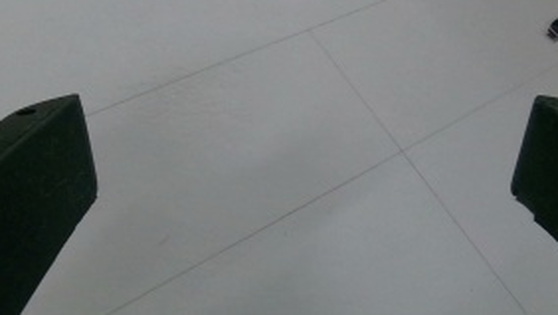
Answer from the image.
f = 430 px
The spot at pixel (x=402, y=197) vs the spot at pixel (x=285, y=16): is the first one nearer the camera?
Answer: Yes
How far back from the lens is the spot at pixel (x=70, y=28)? Roughly is fine. Write numbers in words.
Answer: Twenty-four centimetres
What depth does the camera see the spot at pixel (x=274, y=48) at? Roughly is fine. Write numbers in words.
Answer: Twenty-five centimetres
